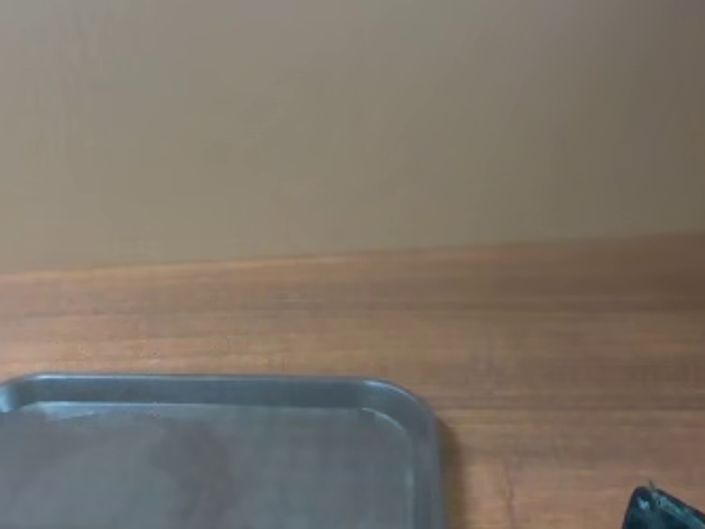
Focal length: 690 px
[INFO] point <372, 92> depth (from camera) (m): 0.574
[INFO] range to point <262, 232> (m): 0.625
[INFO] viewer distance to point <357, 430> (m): 0.402
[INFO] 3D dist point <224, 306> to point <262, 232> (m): 0.098
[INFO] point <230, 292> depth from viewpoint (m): 0.577
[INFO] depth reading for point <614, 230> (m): 0.633
